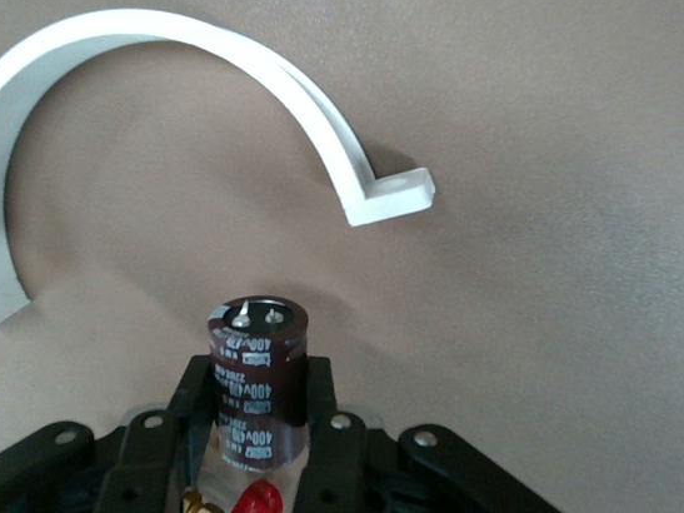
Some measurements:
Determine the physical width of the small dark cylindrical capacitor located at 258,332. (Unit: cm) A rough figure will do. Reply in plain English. The breadth of the small dark cylindrical capacitor located at 258,332 is about 3 cm.
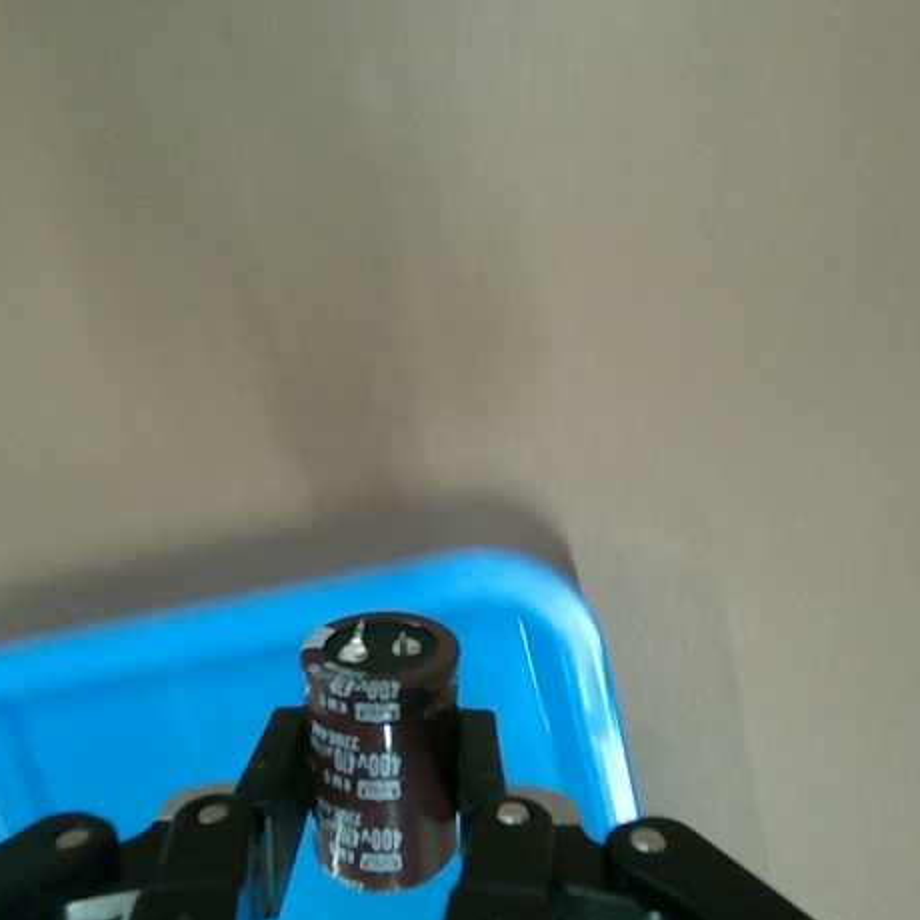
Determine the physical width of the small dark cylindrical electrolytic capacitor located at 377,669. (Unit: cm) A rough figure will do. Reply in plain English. The breadth of the small dark cylindrical electrolytic capacitor located at 377,669 is about 3 cm.
